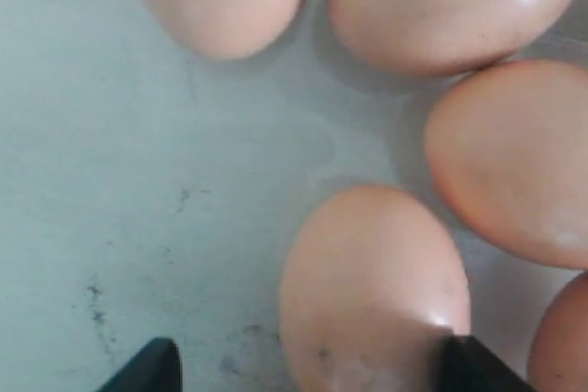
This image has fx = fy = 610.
Q: If this image were rotated 180 degrees, which side of the brown egg at [556, 164] would the gripper be on, left or right?
A: right
Q: Which would be the incorrect pick if the instruction was 'take the one on the left in this view', the smooth orange-brown egg at [413, 11] or the brown egg at [556, 164]?
A: the brown egg
Q: If you index the photo as a matrix with rows counted from the top, does the smooth orange-brown egg at [413, 11] sit in a later row than the brown egg at [556, 164]?
A: no
Q: If y grows downward from the top of the photo, does the brown egg at [556, 164] have a bigger y than the smooth orange-brown egg at [413, 11]?
A: yes
